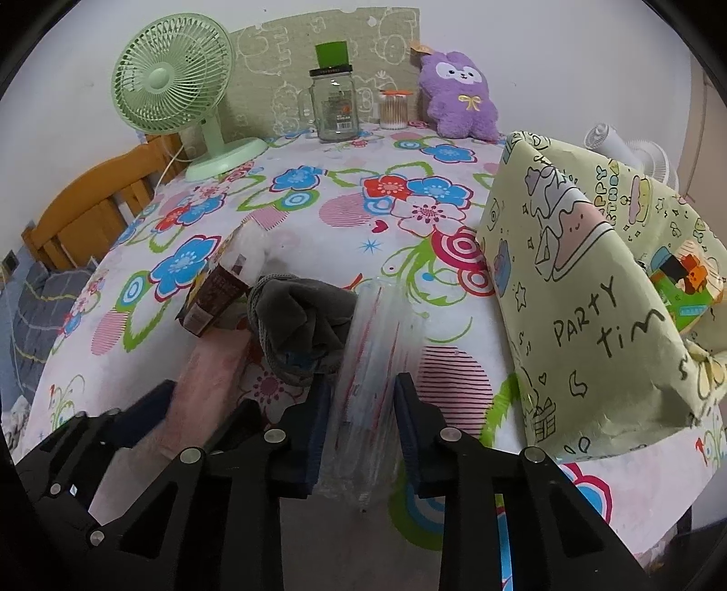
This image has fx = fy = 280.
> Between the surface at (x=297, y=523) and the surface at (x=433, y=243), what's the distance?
Somewhere around 20.8 cm.
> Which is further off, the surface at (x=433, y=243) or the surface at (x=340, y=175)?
The surface at (x=340, y=175) is farther.
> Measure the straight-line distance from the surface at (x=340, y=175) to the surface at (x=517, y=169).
Straight line: 24.8 cm.
